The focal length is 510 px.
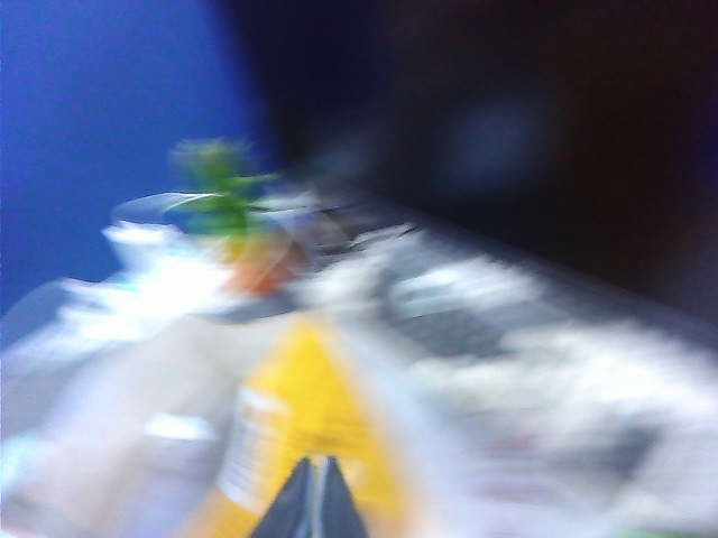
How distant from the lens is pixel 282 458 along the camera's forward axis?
0.818ft

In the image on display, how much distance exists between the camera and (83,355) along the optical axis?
0.635 meters

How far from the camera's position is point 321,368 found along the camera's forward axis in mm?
289

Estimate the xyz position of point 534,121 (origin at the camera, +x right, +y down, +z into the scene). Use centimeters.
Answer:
(10.3, -8.9, 31.1)

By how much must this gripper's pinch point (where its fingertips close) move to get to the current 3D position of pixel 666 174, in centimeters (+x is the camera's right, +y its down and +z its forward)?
(17.0, -8.7, 17.8)

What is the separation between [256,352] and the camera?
32.0 cm

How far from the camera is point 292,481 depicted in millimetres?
86

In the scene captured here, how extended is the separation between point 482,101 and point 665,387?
1.062ft

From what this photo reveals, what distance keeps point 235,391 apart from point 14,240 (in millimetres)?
434

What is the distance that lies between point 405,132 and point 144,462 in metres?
0.379

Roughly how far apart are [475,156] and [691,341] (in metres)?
0.187

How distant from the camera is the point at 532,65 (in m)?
0.290

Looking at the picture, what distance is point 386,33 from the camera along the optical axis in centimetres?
35.2

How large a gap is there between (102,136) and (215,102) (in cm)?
16.5

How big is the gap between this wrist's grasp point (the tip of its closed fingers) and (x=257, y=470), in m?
0.164

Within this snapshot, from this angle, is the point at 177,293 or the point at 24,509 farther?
the point at 177,293

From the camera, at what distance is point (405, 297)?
1.998ft

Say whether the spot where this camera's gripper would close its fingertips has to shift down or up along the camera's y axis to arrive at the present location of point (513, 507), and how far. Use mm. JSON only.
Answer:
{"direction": "down", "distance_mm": 165}

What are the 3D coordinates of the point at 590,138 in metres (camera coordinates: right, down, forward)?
(0.129, -0.074, 0.293)

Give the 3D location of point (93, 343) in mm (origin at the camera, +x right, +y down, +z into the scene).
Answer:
(-343, 96, 647)

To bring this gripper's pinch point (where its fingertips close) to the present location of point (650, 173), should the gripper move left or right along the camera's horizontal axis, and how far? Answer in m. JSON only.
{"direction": "right", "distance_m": 0.164}

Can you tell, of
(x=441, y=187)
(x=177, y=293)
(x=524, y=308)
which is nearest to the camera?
(x=441, y=187)

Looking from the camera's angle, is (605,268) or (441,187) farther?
(441,187)

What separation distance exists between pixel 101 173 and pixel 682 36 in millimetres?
641

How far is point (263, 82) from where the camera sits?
503 mm

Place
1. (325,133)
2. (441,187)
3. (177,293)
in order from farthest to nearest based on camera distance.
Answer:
(177,293) > (325,133) > (441,187)
